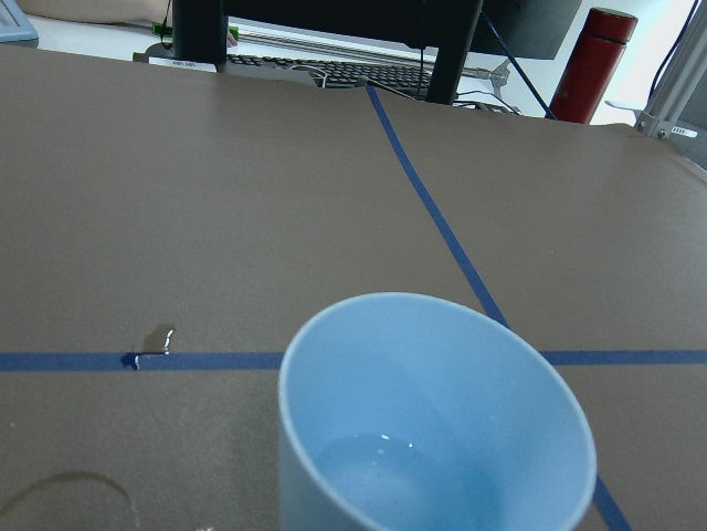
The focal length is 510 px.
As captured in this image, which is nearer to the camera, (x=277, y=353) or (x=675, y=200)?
(x=277, y=353)

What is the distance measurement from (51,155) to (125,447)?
23.6cm

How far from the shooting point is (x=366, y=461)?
0.643ft

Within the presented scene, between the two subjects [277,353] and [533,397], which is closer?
[533,397]

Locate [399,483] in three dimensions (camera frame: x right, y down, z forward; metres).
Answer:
(0.017, 0.083, 0.193)

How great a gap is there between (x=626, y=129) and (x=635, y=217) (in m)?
0.270

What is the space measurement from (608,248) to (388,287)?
19.8 cm

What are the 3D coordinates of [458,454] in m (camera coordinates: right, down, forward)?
(0.035, 0.064, 0.171)

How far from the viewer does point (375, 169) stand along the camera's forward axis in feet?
1.363

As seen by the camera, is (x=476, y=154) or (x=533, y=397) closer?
(x=533, y=397)

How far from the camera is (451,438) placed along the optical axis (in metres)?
0.172

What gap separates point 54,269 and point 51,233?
1.24 inches

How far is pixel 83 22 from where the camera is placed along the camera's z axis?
0.862 metres

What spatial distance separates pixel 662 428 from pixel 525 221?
0.186 meters

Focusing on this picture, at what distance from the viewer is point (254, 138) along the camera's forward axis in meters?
0.419

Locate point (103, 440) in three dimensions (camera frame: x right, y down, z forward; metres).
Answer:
(-0.091, 0.065, 0.185)

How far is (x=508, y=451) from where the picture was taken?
0.151m

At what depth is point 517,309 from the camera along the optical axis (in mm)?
300

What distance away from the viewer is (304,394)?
145mm

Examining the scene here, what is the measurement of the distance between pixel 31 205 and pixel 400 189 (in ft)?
0.807

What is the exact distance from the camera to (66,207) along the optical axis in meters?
0.294

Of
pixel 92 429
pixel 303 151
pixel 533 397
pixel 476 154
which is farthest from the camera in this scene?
pixel 476 154

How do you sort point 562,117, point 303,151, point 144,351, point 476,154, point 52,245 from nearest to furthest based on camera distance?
point 144,351 → point 52,245 → point 303,151 → point 476,154 → point 562,117
